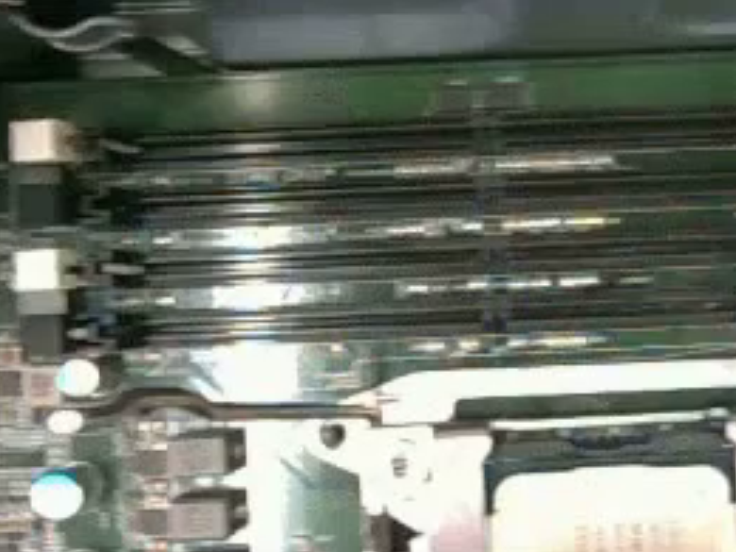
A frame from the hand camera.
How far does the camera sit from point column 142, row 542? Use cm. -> around 20.1 centimetres
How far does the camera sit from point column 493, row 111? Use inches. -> around 7.6 inches
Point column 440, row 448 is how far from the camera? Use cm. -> around 19.1 centimetres
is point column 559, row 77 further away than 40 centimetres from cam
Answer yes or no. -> no
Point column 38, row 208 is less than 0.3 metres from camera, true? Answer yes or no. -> yes
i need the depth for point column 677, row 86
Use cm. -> around 18.7 centimetres
